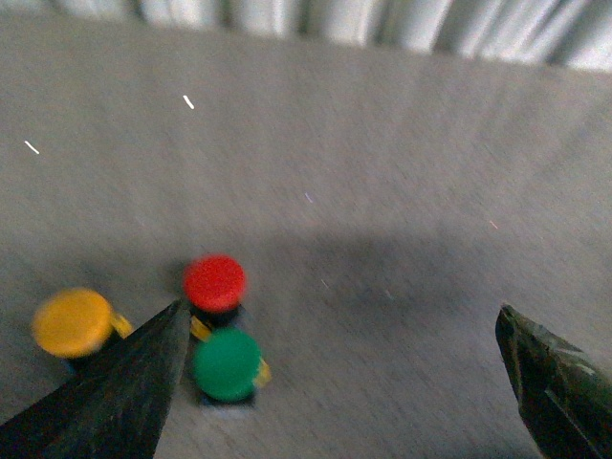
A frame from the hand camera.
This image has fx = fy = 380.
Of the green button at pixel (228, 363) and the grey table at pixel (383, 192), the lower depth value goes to the green button.
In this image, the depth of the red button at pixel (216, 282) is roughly 9.6 inches.
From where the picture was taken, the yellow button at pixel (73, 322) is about 8.1 inches away.
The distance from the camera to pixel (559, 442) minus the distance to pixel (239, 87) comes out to -19.1 inches.
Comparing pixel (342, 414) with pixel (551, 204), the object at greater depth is pixel (551, 204).
